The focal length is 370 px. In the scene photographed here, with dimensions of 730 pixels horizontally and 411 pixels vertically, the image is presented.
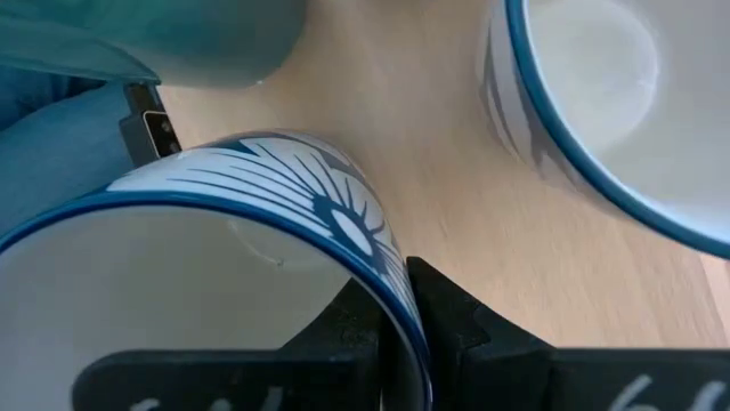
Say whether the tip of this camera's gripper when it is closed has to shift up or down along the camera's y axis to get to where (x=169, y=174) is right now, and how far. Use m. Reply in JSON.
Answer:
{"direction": "up", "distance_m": 0.025}

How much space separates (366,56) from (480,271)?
0.105 m

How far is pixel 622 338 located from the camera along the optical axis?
158 mm

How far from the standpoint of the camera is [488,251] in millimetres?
162

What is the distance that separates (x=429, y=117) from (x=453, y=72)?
2.0 centimetres

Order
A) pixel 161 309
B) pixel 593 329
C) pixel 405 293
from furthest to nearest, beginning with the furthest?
1. pixel 593 329
2. pixel 161 309
3. pixel 405 293

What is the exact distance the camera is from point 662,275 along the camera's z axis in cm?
15.1

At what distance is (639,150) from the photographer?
0.447ft

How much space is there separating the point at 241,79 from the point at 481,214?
117mm

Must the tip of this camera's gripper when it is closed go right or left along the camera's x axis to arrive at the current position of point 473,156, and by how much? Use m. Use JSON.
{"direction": "right", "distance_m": 0.037}

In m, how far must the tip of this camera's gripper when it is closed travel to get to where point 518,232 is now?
0.075

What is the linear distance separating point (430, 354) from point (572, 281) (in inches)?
4.29

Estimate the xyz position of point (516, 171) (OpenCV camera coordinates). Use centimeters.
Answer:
(6.4, -1.5, 15.4)

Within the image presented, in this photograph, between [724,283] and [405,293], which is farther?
[724,283]

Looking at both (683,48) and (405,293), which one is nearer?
(405,293)

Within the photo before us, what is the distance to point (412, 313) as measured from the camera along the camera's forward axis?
0.074 m

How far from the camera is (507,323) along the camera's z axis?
0.067 metres

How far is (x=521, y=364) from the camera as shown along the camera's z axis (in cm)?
4.4

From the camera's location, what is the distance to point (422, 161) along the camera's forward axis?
6.29 inches

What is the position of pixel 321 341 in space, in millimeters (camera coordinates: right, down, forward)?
(-7, 22, 60)

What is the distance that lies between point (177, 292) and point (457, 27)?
143 mm

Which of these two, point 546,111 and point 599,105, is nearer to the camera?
point 546,111

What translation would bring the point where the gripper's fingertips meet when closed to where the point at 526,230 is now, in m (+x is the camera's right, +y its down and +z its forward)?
(0.059, -0.009, 0.048)

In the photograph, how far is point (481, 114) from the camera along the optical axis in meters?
0.153

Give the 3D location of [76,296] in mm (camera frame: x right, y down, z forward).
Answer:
(-71, 22, 91)

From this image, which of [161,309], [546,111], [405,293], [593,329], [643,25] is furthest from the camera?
[593,329]

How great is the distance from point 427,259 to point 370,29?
103 mm
